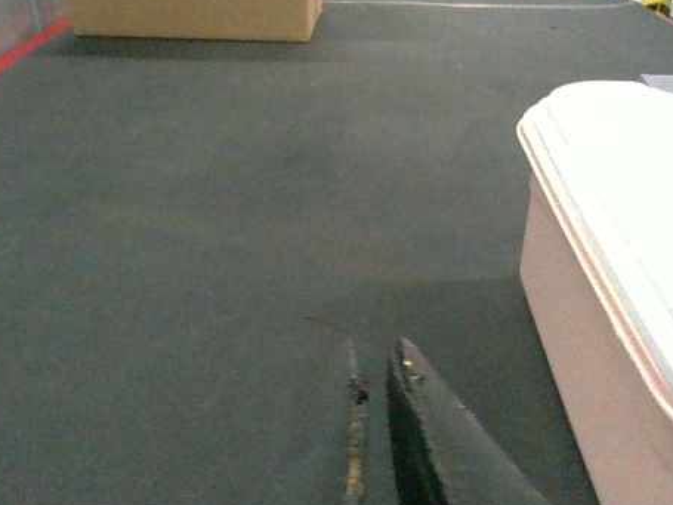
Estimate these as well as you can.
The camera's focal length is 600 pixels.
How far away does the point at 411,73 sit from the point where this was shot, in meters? 0.975 meters from the camera.
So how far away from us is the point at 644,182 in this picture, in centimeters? That's 31.7 centimeters.
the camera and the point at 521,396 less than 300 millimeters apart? No
